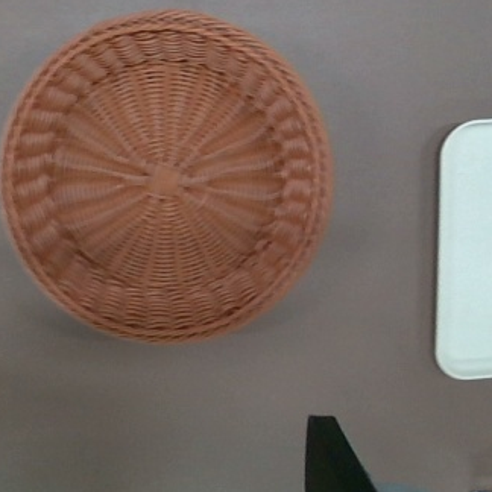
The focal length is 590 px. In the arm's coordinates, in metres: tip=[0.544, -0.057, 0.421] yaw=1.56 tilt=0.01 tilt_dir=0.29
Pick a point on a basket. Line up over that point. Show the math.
Basket: pixel (166, 170)
Going straight down, the gripper lands at: (165, 215)
Offset right in the image ≈ 0.001 m
Offset up in the image ≈ 0.044 m
Image right, in the arm's axes = (cos(yaw), sin(yaw)) = (cos(1.56), sin(1.56)) = (0.011, 1.000)
Image up, in the arm's axes = (-sin(yaw), cos(yaw)) = (-1.000, 0.011)
Move = offset right × image right + offset up × image up = 0.001 × (0.011, 1.000) + 0.044 × (-1.000, 0.011) = (-0.044, 0.001) m
Goal = tip + move = (0.544, -0.057) + (-0.044, 0.001) = (0.500, -0.056) m
Length of the move = √((-0.044)² + 0.001²) = 0.044 m
Lined up to begin with (within 0.02 m)? 0.044 ≥ 0.02, so no
